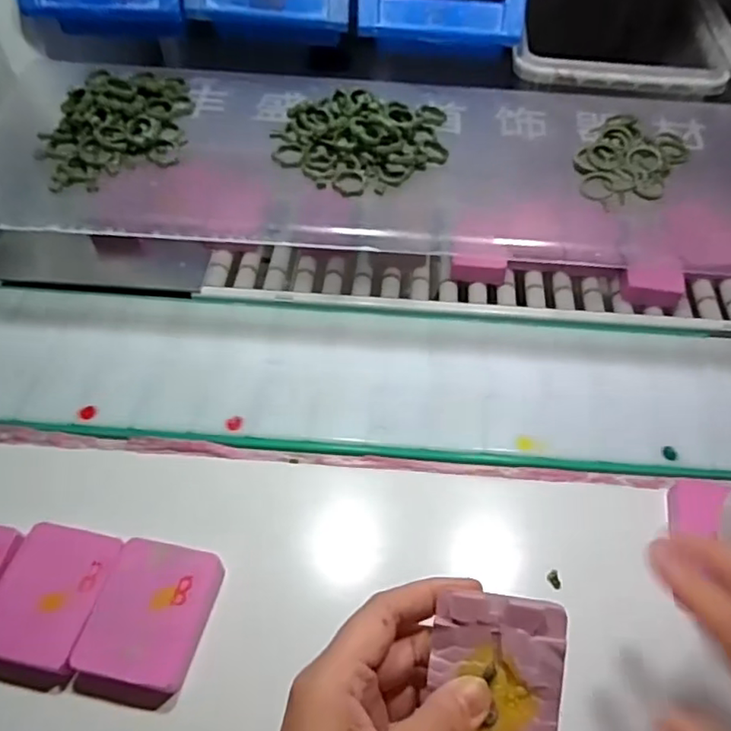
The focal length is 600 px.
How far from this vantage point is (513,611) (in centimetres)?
23.8

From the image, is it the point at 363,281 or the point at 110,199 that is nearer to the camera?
the point at 110,199

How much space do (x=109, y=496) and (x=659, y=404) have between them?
0.55 m

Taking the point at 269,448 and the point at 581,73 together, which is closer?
the point at 269,448

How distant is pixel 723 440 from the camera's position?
0.38 metres

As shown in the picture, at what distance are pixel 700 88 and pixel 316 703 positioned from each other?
19.24 inches

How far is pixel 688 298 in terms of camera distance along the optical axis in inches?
18.46

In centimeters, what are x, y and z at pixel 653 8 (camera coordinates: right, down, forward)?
(27.3, -33.5, 56.9)

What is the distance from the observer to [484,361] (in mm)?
418

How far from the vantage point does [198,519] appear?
0.74m

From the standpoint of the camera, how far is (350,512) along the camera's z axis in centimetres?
82.8

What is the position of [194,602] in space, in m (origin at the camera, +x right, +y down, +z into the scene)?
(-0.091, 0.128, 0.323)

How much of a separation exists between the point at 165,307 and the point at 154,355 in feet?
0.15

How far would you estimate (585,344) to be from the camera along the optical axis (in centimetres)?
42.3

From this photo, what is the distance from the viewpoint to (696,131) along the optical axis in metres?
0.43

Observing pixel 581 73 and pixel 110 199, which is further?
pixel 581 73

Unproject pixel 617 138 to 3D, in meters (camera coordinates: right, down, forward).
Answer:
(0.175, -0.156, 0.413)

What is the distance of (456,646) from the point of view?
244 millimetres

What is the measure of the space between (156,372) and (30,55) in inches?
11.50

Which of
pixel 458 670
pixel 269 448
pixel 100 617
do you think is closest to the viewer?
pixel 458 670

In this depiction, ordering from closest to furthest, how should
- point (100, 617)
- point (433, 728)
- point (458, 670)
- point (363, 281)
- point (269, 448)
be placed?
point (433, 728)
point (458, 670)
point (100, 617)
point (269, 448)
point (363, 281)

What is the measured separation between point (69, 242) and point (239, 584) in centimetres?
45.9

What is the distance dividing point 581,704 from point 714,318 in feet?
1.04
